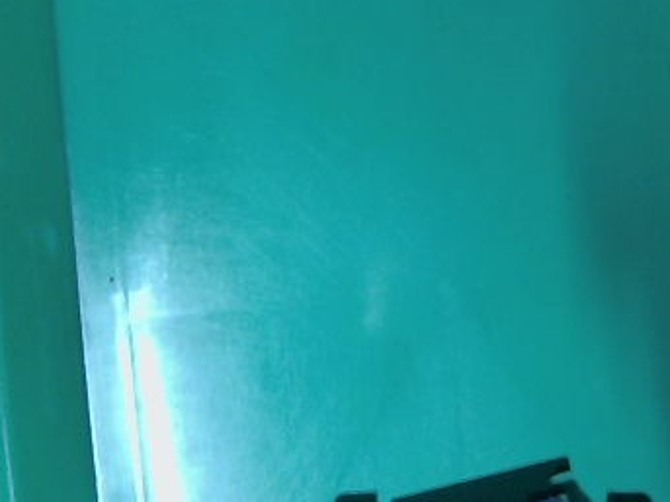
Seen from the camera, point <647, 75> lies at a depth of 9 inches.
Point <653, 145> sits 9 inches from the camera.
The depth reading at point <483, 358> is 10 inches.
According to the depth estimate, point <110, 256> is 10 inches from the camera.
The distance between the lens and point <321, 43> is 10 inches.
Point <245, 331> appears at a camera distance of 10 inches.
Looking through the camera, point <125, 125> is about 10 inches away.
